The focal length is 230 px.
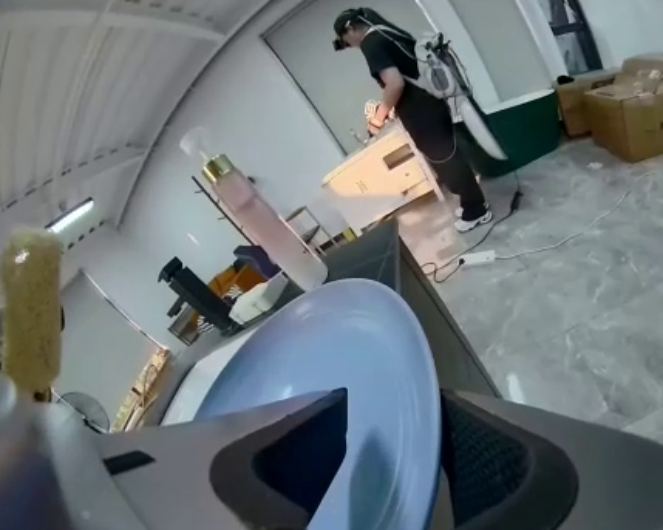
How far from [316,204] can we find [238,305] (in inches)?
104.75

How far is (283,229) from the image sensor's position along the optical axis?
31.1 cm

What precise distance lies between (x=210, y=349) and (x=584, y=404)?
3.523ft

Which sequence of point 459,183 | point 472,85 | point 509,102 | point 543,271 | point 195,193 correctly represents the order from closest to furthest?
point 543,271 < point 459,183 < point 509,102 < point 472,85 < point 195,193

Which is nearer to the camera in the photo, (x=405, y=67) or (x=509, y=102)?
(x=405, y=67)

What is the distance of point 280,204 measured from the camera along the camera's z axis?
308.6 centimetres

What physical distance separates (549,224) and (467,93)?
2.848 ft

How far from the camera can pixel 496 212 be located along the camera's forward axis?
136.0cm

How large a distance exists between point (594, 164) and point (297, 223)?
291.4cm

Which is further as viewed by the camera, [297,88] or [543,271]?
[297,88]

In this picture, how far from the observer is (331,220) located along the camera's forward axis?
3037mm

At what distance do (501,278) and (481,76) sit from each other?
7.373 ft

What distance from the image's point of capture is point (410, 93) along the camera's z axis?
1024 mm

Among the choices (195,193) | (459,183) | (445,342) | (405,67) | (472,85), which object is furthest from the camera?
(195,193)

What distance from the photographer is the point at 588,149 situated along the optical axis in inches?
42.56

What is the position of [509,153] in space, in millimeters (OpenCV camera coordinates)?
(1468, -1015, 1540)

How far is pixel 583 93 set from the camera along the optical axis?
3.116 ft

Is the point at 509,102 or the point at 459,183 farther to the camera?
the point at 509,102

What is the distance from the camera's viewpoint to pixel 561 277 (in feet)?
2.332

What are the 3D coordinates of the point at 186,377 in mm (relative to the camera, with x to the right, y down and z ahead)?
(-389, 278, 553)

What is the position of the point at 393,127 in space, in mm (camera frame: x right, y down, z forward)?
(572, -1436, 2184)

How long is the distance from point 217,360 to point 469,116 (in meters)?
1.434

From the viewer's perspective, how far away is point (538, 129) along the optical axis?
1.334 metres
